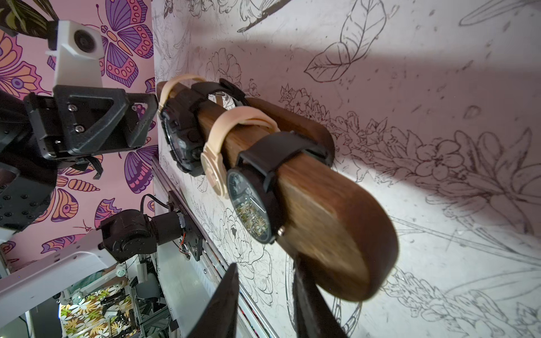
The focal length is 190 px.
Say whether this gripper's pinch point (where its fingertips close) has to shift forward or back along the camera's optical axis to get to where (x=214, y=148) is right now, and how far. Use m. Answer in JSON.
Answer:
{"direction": "forward", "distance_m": 0.022}

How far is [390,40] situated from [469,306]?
15.4 centimetres

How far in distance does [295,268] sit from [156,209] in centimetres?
76.3

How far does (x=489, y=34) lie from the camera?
9.1cm

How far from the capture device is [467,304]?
10.9 cm

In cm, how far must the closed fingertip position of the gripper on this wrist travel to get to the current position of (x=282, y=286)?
16.3

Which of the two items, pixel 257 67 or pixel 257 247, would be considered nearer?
pixel 257 67

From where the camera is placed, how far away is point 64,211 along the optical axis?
57.0 cm

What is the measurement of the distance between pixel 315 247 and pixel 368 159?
88mm

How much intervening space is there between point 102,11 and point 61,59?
15.72 inches

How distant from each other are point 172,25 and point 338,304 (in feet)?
1.646

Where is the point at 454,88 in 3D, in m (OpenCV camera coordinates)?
(0.101, -0.039, 0.102)

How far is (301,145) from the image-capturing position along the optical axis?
9.4 cm

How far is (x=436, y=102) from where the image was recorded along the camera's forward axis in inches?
4.26

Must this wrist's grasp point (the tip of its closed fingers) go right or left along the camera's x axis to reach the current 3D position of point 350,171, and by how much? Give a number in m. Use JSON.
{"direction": "right", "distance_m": 0.066}

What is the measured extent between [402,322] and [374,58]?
174 millimetres

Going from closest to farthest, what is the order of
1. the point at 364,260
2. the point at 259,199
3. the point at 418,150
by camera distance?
the point at 364,260
the point at 259,199
the point at 418,150

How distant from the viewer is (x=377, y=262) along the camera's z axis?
0.213 feet

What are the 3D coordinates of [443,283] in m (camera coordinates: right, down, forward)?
(0.109, 0.067, 0.116)

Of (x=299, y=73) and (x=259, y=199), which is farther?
(x=299, y=73)

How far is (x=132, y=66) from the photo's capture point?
54.7cm

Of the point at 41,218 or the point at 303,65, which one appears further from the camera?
the point at 41,218

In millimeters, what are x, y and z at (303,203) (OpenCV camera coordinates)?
(15, 14, 77)

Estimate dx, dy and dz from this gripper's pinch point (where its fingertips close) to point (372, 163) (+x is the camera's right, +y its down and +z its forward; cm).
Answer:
(7.7, -5.2, 4.2)

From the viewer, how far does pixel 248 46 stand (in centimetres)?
21.9

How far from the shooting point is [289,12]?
0.173 metres

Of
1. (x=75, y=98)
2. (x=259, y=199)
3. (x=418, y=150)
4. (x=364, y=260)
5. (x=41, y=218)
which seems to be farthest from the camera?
(x=41, y=218)
